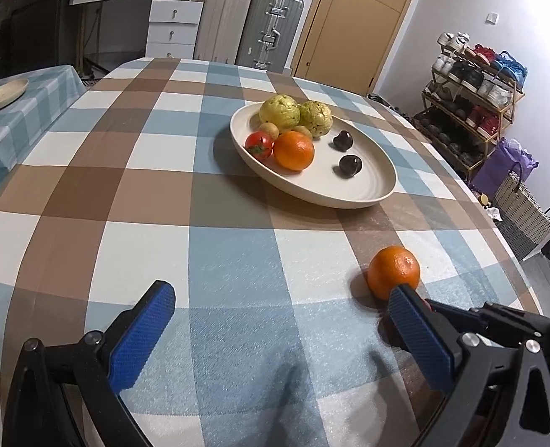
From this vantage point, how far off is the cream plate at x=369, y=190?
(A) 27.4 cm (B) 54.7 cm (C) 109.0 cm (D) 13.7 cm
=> (A)
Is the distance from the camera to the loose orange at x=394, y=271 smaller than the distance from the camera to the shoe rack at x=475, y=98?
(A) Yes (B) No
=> (A)
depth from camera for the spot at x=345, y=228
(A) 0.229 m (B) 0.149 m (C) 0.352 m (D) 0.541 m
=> (A)
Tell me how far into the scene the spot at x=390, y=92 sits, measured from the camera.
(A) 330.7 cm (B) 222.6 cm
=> (B)
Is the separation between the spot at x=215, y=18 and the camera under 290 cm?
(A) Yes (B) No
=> (A)
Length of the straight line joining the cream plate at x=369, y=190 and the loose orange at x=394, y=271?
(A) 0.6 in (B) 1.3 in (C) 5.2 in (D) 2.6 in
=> (C)
